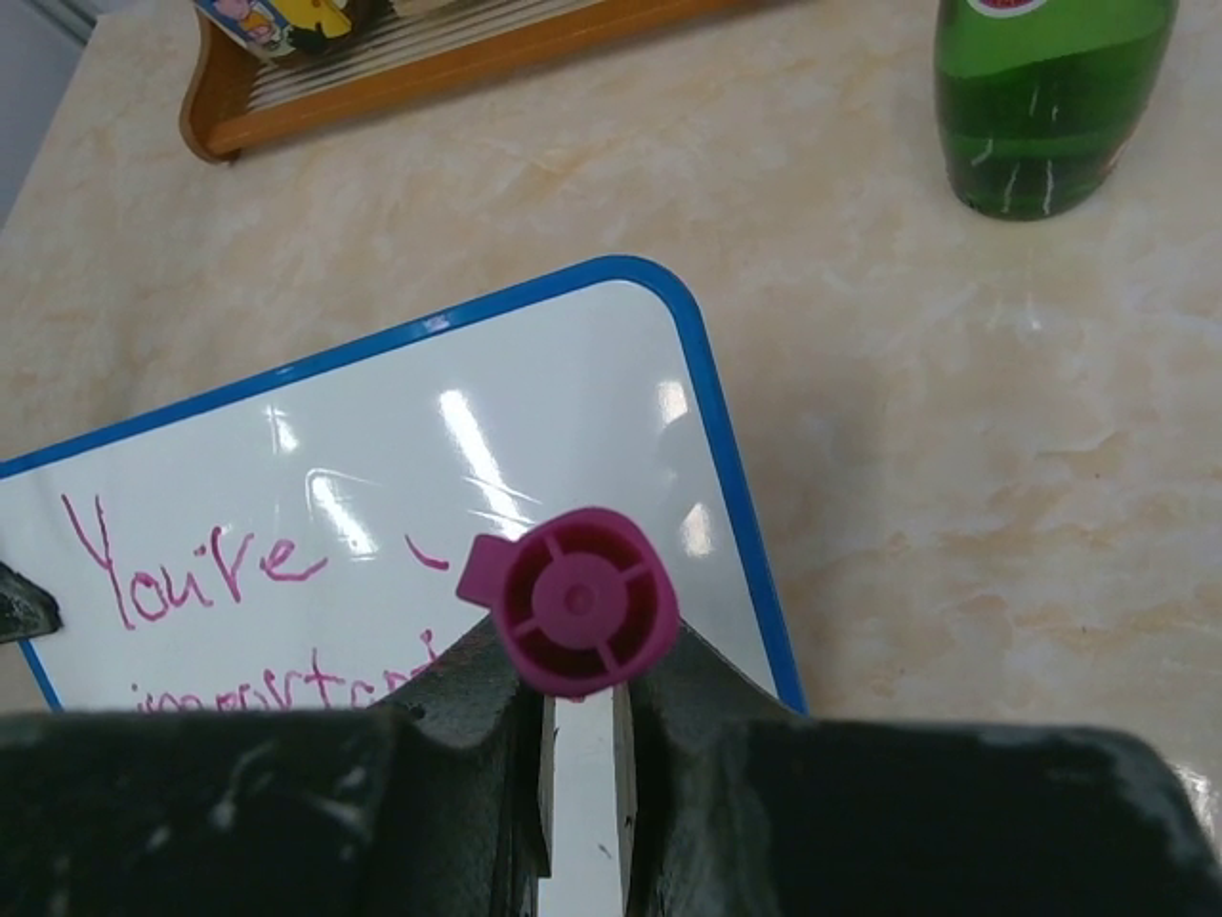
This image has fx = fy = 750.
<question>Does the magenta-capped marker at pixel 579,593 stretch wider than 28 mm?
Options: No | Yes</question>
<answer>No</answer>
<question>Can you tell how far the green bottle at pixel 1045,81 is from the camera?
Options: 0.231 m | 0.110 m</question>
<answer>0.231 m</answer>
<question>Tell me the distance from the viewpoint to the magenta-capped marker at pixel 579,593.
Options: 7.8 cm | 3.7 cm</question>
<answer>7.8 cm</answer>
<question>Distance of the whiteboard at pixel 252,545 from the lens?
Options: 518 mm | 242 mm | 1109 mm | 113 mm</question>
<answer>242 mm</answer>
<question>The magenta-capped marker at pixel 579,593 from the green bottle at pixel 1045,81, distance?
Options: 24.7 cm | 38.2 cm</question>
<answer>24.7 cm</answer>
